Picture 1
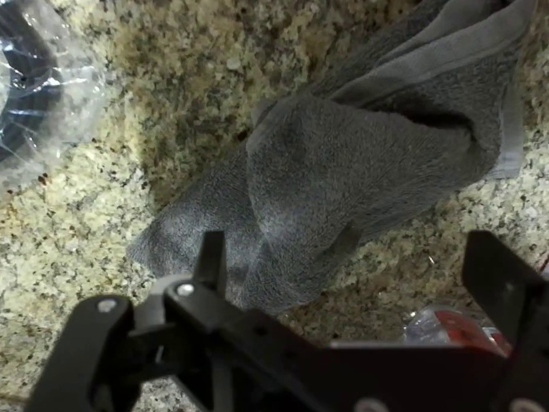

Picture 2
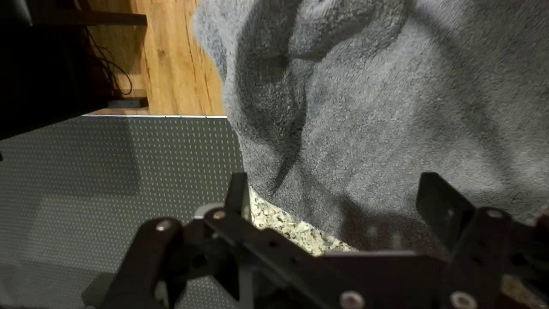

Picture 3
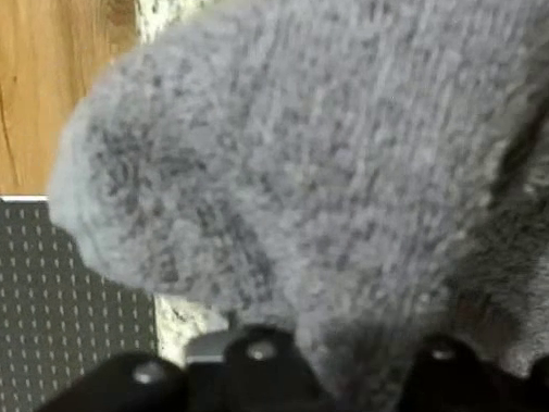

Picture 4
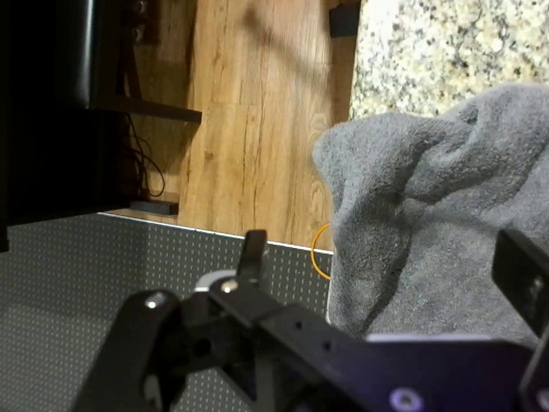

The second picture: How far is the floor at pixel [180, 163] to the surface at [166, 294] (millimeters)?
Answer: around 1410 millimeters
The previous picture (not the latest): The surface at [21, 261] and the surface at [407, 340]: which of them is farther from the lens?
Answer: the surface at [21, 261]
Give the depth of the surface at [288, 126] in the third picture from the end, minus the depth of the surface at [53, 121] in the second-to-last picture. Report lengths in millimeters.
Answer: -946 millimeters
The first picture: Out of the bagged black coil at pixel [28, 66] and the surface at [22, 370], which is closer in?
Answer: the bagged black coil at pixel [28, 66]
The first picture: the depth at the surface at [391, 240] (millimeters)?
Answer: around 387 millimeters
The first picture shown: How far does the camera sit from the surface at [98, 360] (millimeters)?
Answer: around 88 millimeters
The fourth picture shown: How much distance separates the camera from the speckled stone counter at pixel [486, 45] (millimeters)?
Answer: around 351 millimeters
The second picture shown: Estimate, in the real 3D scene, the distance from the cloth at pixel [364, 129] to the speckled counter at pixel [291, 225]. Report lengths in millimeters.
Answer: around 155 millimeters
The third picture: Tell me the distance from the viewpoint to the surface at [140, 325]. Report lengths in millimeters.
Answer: around 1295 millimeters
